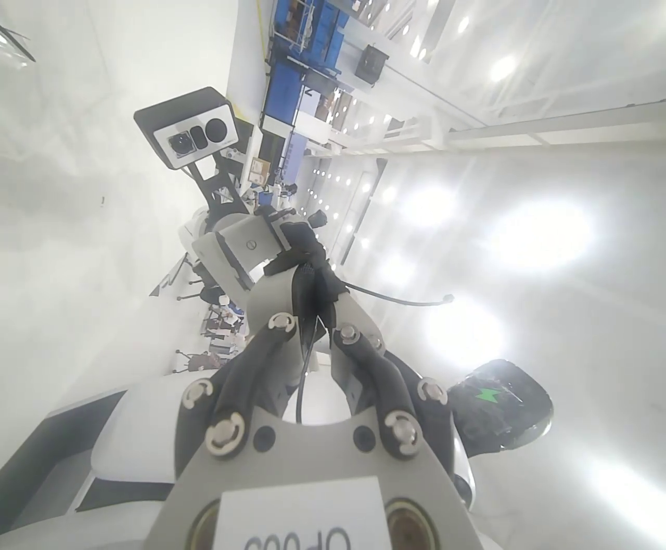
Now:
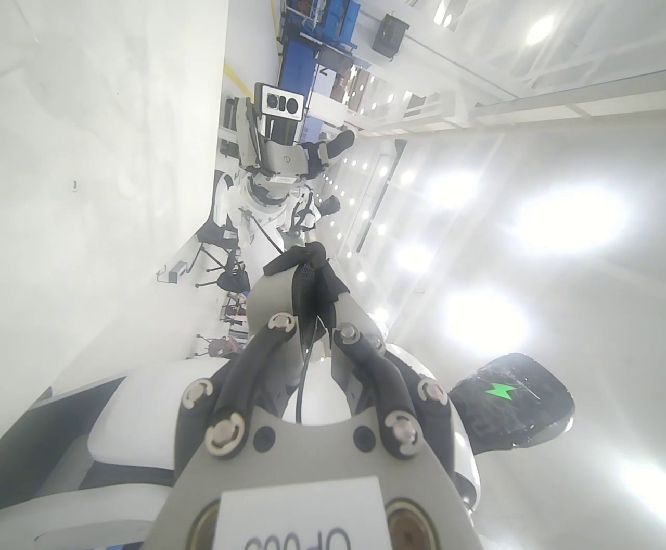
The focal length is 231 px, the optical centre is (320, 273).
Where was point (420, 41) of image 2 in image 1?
[399, 71]
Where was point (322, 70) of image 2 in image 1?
[307, 91]
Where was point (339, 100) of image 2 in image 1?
[323, 119]
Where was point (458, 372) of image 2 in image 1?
[444, 381]
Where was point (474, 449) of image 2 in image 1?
[467, 452]
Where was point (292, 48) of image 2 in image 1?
[279, 70]
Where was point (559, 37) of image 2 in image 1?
[519, 75]
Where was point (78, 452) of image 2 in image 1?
[67, 474]
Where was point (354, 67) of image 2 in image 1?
[337, 90]
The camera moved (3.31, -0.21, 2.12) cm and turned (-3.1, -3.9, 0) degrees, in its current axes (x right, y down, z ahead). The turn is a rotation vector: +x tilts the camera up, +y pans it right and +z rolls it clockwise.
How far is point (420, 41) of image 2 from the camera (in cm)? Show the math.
In image 1: (399, 71)
Lens distortion: small
With the camera's turn undone = (399, 71) rotated by (3.1, 3.9, 0) degrees = (422, 42)
Disparity in x = 422 − 420 = 2 px, too small to triangulate
Depth by eye ≈ 404.0 cm
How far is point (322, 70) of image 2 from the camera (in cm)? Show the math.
In image 1: (307, 91)
Lens distortion: small
With the camera's turn undone = (307, 91) rotated by (3.1, 3.9, 0) degrees = (323, 70)
Disparity in x = 323 − 322 = 1 px, too small to triangulate
Depth by eye ≈ 487.6 cm
